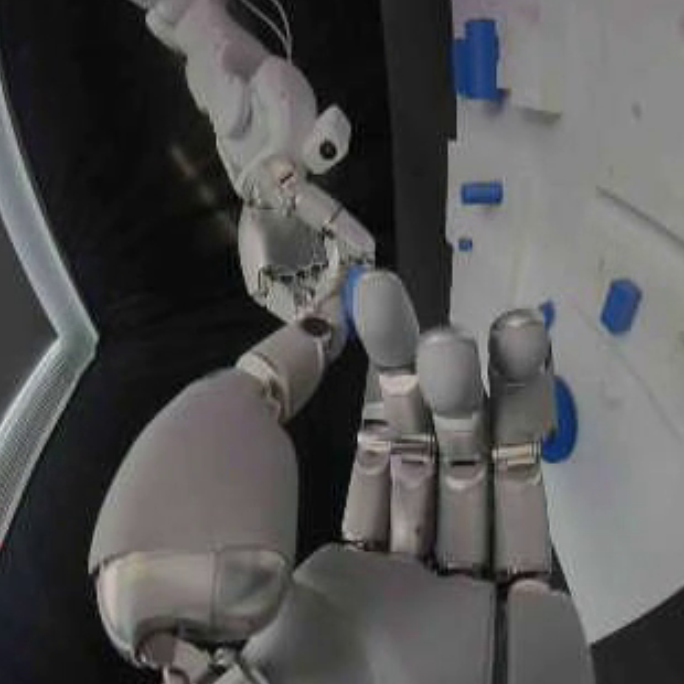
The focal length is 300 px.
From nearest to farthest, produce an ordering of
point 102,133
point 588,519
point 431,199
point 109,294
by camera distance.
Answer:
point 588,519 → point 431,199 → point 102,133 → point 109,294

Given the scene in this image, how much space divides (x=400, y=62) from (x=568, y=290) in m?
0.543

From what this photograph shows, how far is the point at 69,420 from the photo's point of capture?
119.1 centimetres

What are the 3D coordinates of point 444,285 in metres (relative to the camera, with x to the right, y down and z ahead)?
(0.185, -0.084, 0.524)

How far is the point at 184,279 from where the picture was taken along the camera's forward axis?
119.9 cm

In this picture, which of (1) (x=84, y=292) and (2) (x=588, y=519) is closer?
(2) (x=588, y=519)

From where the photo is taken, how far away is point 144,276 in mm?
1238

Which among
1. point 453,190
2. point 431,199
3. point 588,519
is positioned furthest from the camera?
point 431,199

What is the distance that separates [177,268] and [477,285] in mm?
1221

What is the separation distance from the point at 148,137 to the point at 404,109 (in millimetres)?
888

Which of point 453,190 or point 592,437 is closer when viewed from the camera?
point 592,437

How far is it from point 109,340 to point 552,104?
2.050 meters

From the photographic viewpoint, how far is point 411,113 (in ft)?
1.742

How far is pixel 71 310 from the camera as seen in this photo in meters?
1.397

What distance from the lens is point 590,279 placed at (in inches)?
6.18

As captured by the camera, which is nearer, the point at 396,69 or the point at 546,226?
the point at 546,226

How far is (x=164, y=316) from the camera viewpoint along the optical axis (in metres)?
1.367

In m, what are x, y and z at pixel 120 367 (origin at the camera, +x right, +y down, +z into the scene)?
(-1.147, 0.083, 1.289)

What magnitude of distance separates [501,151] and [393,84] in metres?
0.494

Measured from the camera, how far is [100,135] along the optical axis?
2.801 ft

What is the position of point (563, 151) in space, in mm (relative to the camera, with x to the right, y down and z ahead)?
(157, -112, 164)

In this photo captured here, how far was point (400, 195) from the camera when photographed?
782 mm

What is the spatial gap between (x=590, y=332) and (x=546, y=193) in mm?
93
